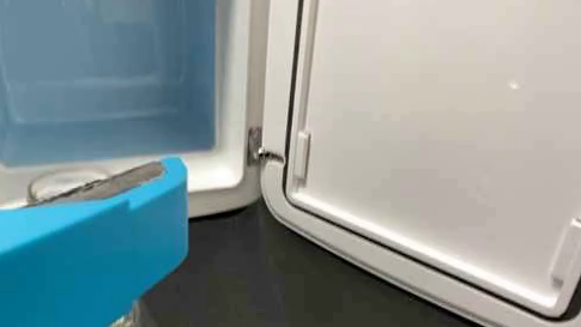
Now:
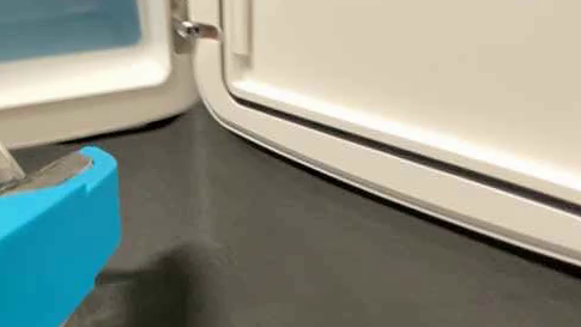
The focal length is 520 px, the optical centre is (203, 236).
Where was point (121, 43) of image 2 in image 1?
[198, 148]
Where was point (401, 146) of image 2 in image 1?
[410, 254]
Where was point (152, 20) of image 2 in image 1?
[228, 138]
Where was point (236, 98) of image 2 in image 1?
[292, 205]
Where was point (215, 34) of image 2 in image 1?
[280, 160]
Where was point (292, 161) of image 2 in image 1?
[331, 252]
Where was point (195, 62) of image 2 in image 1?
[262, 175]
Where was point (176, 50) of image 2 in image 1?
[248, 164]
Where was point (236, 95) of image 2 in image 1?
[292, 202]
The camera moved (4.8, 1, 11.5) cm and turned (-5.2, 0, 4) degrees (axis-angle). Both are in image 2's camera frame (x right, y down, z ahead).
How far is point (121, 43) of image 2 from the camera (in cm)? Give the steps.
In image 1: (198, 148)
Lens distortion: small
Corrected for the turn = (198, 148) rotated by (5.2, 0, -4) degrees = (190, 99)
Shift in x = 190 − 121 = 69 px
Pixels from centre = 190 − 203 = -13 px
Depth = (focal length × move right − pixels from centre × move ahead) / shift = (520 × 4.8 − (-13) × 11.5) / 69 = (2496 − (-149.5)) / 69 = 2645.5 / 69 = 38.3 cm
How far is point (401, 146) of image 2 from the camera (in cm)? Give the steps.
In image 1: (410, 254)
Lens distortion: small
Corrected for the turn = (410, 254) rotated by (5.2, 0, -4) degrees = (410, 192)
Shift in y = 192 − 146 = 46 px
Pixels from centre = 192 − 236 = -44 px
Depth = (focal length × move down − pixels from centre × move ahead) / shift = (520 × 1 − (-44) × 11.5) / 46 = (520 − (-506)) / 46 = 1026 / 46 = 22.3 cm
